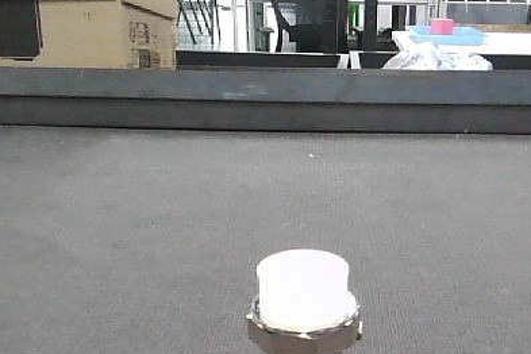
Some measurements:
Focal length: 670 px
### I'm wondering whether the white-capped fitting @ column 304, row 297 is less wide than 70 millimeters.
Yes.

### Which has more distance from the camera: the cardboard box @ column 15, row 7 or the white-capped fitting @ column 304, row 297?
The cardboard box.

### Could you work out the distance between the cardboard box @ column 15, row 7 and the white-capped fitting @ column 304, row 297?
Approx. 777 millimeters.

